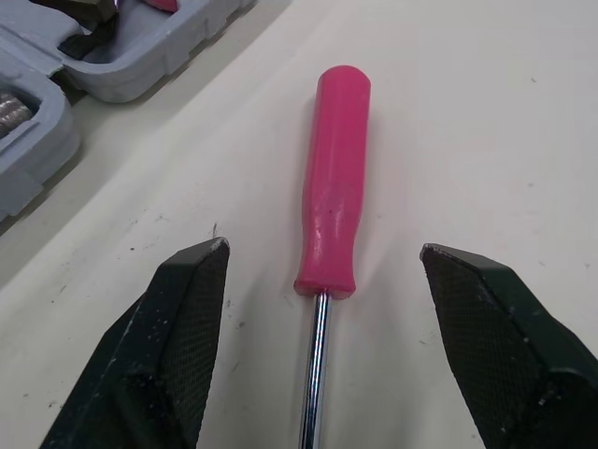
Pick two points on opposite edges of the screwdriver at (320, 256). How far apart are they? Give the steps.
True span ≈ 1.6 cm
Edges: (302, 255), (353, 259)
Span in the image = √((353 - 302)² + (259 - 255)²) = 51 px
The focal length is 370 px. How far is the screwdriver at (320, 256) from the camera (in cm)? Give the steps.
Depth = focal length × true span / span in the image = 370 × 1.6 / 51 = 11.6 cm
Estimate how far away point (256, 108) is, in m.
0.149
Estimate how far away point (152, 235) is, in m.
0.125
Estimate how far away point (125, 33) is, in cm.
14.9
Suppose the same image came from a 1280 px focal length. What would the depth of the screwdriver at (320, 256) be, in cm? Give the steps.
Depth = focal length × true span / span in the image = 1280 × 1.6 / 51 = 40.2 cm
